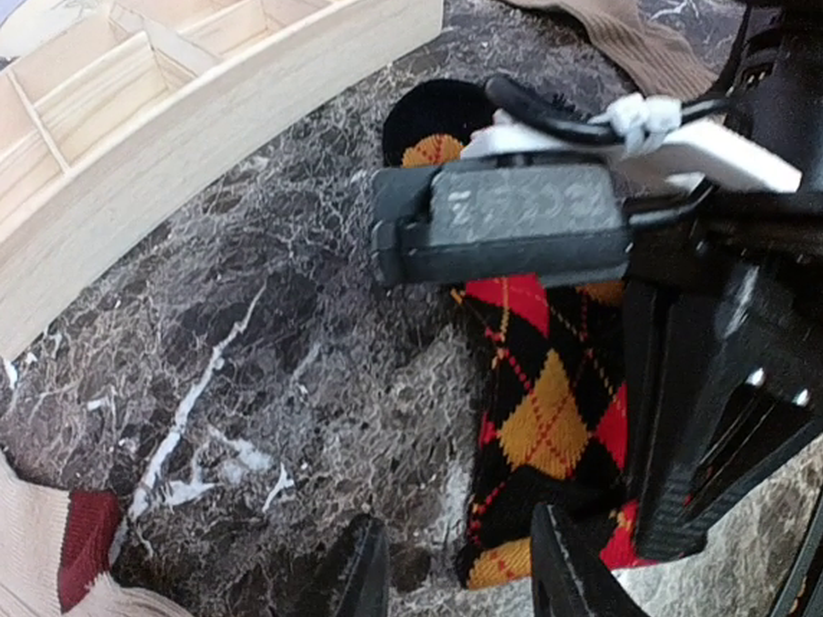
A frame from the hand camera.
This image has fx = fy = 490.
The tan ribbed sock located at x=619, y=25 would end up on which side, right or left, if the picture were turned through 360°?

Right.

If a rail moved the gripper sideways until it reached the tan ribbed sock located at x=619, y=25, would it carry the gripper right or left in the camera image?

Right.

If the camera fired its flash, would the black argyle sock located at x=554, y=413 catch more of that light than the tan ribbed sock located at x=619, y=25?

Yes.

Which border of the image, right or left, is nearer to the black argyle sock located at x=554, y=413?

Right.

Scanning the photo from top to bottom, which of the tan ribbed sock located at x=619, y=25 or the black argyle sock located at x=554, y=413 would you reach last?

The black argyle sock.

